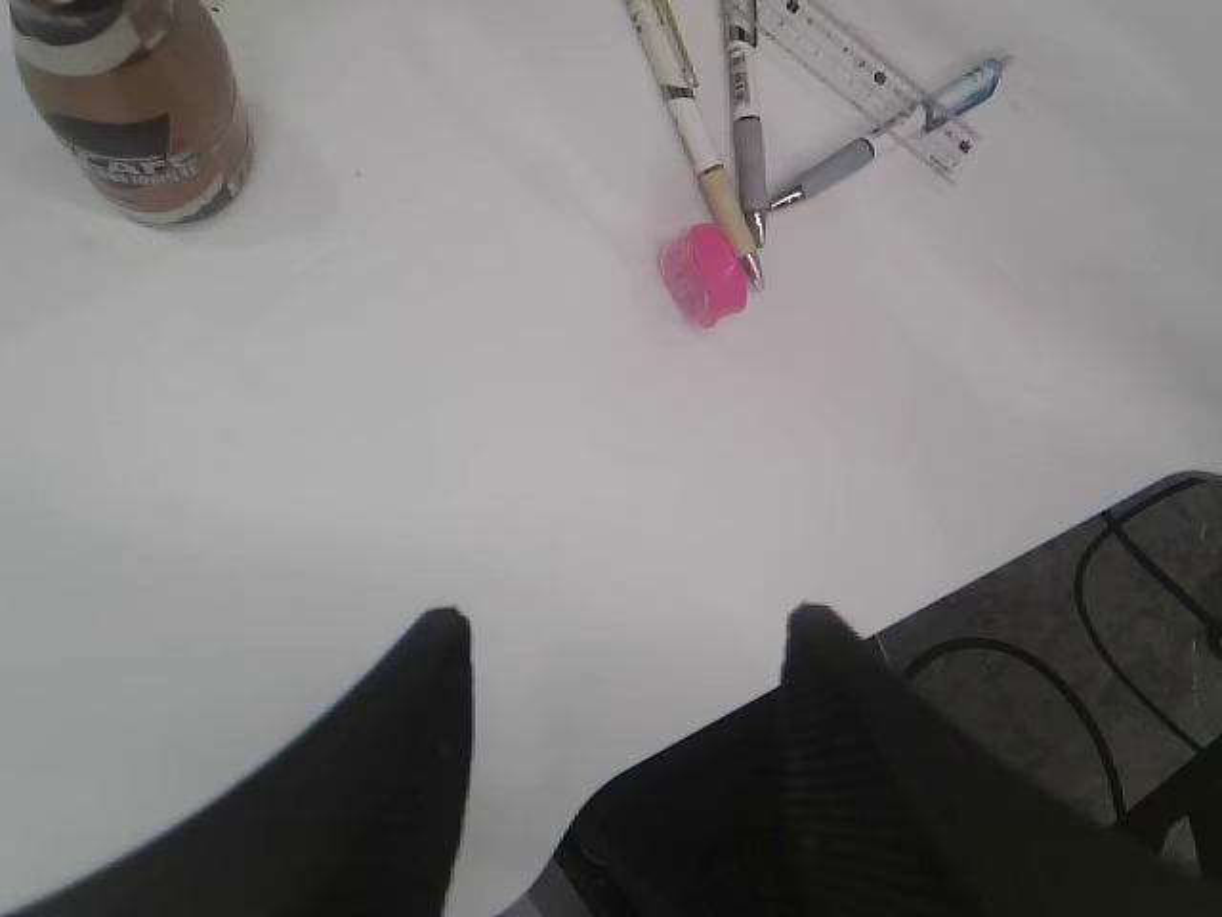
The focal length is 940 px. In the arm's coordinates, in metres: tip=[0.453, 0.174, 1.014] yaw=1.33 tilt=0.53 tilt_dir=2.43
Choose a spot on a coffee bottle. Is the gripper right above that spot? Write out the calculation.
Coffee bottle: pixel (128, 77)
Going straight down, the gripper lands at: (458, 569)
Error right in the image ≈ -0.099 m
Error up in the image ≈ 0.136 m
Image right, in the arm's axes = (cos(yaw), sin(yaw)) = (cos(1.33), sin(1.33)) = (0.238, 0.971)
Image up, in the arm's axes = (-sin(yaw), cos(yaw)) = (-0.971, 0.238)
Move = error right · image right + error up · image up = -0.099 · (0.238, 0.971) + 0.136 · (-0.971, 0.238) = (-0.156, -0.064) m
New position = tip + move = (0.453, 0.174) + (-0.156, -0.064) = (0.297, 0.110) m
Length of the move = √((-0.156)² + (-0.064)²) = 0.169 m
Lined up (within 0.02 m)? 0.169 ≥ 0.02, so no
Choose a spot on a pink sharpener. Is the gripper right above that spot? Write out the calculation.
Pink sharpener: pixel (701, 272)
Going straight down, the gripper lands at: (458, 569)
Error right in the image ≈ 0.087 m
Error up in the image ≈ 0.115 m
Image right, in the arm's axes = (cos(yaw), sin(yaw)) = (cos(1.33), sin(1.33)) = (0.238, 0.971)
Image up, in the arm's axes = (-sin(yaw), cos(yaw)) = (-0.971, 0.238)
Move = error right · image right + error up · image up = 0.087 · (0.238, 0.971) + 0.115 · (-0.971, 0.238) = (-0.091, 0.112) m
New position = tip + move = (0.453, 0.174) + (-0.091, 0.112) = (0.362, 0.286) m
Length of the move = √((-0.091)² + 0.112²) = 0.144 m
Lined up (within 0.02 m)? 0.144 ≥ 0.02, so no
